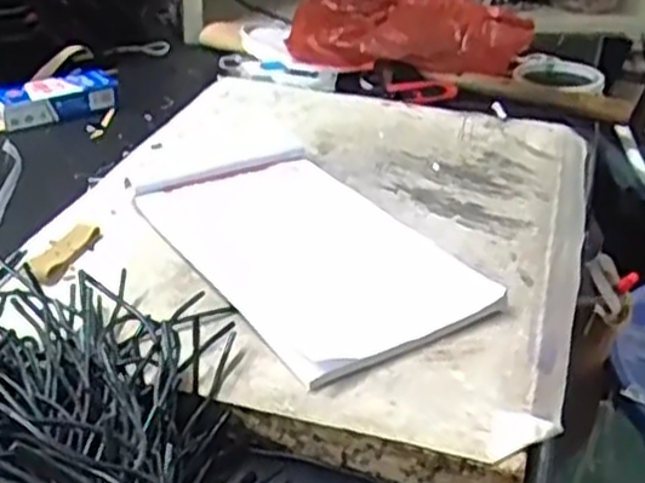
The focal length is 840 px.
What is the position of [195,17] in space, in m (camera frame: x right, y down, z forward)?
(-0.139, -0.245, 0.910)

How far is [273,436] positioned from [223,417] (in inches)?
0.97

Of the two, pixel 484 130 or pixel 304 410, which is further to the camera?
pixel 484 130

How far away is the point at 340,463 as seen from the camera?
382 millimetres

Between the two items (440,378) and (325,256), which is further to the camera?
(325,256)

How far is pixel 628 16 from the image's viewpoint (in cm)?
108.2

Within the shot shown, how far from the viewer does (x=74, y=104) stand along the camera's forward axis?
2.364ft

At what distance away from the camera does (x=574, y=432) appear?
66.6 centimetres

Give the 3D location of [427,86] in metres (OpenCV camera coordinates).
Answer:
(0.098, -0.145, 0.786)

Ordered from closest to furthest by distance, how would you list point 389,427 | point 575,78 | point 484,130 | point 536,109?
point 389,427 < point 484,130 < point 536,109 < point 575,78

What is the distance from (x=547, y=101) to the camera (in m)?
0.781

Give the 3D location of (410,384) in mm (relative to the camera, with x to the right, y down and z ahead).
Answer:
(42, 68, 397)

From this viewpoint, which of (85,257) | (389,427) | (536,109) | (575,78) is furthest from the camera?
(575,78)

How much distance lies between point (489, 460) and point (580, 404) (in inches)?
12.76

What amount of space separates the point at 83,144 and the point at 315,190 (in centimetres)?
22.5

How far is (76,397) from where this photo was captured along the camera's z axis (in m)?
0.351

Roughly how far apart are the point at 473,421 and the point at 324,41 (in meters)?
0.523

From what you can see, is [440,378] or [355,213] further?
[355,213]

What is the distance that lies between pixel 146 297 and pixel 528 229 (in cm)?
24.3

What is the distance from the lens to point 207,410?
15.03 inches

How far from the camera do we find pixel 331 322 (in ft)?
1.859

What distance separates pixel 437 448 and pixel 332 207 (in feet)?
0.759

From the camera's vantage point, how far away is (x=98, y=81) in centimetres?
73.7
